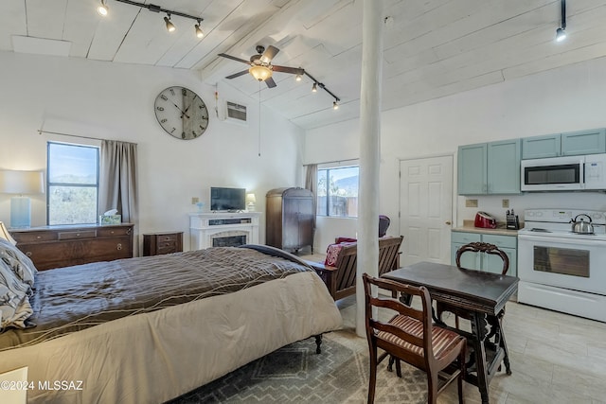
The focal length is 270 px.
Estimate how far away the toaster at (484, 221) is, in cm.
428.1
